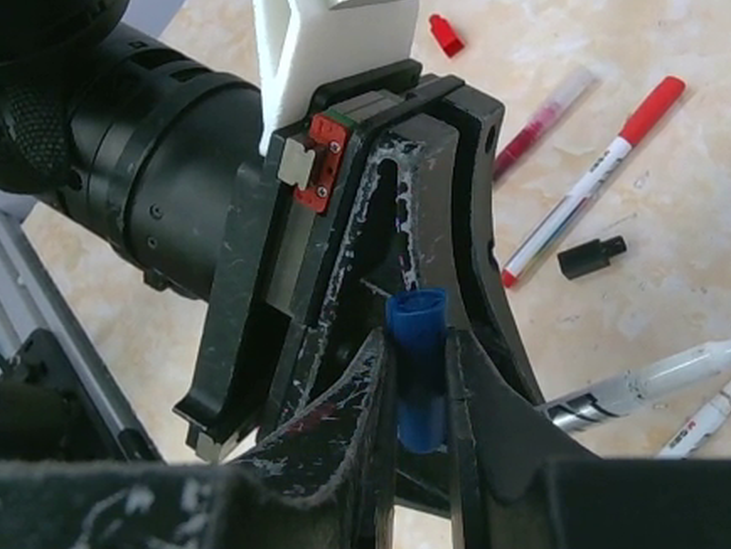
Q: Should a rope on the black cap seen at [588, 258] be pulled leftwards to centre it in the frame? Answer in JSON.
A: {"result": "yes"}
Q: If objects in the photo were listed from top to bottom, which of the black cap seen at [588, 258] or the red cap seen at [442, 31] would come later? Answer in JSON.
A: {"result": "the black cap"}
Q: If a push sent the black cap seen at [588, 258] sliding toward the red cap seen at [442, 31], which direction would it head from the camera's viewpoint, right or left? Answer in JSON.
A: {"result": "left"}
